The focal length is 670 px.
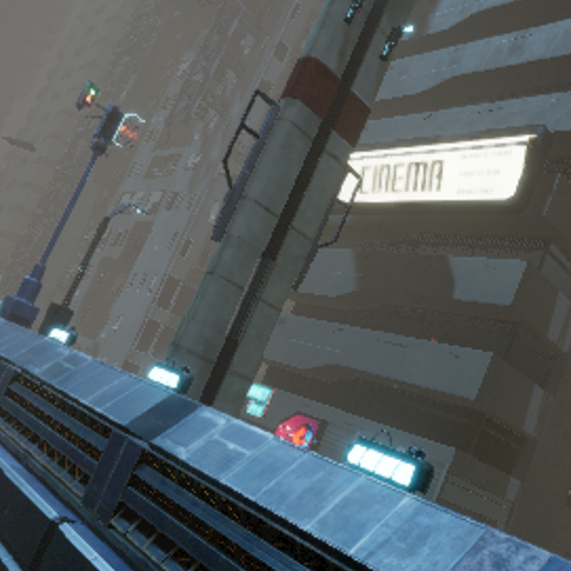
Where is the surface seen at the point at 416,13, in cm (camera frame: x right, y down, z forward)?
(578, -1165, 3021)

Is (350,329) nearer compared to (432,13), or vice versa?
(350,329)

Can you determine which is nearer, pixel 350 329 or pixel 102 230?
pixel 102 230

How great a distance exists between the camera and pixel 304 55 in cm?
1597

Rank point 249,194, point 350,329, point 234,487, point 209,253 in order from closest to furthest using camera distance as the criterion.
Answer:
point 234,487 < point 249,194 < point 350,329 < point 209,253

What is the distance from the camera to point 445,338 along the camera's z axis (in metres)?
22.6

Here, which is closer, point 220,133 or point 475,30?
point 475,30

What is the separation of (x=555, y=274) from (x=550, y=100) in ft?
18.6

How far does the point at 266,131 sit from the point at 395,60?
18322 mm

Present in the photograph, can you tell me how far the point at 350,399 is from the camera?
24.5 metres

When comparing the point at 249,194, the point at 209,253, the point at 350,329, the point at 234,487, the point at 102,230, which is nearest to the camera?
the point at 234,487

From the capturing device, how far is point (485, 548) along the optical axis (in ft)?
18.3

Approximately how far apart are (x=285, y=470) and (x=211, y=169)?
3844cm

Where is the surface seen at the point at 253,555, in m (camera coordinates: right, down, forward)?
(-0.31, 2.81, 6.79)

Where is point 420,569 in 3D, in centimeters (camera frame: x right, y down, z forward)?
(117, 247, 557)

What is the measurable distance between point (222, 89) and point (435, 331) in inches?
1247

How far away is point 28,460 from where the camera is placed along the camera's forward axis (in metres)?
11.7

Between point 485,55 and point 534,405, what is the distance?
13.2 metres

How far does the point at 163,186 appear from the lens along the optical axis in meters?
48.9

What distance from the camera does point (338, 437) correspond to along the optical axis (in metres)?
22.1

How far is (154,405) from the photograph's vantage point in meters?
10.4

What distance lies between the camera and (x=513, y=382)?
65.6ft

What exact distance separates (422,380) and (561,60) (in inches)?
466
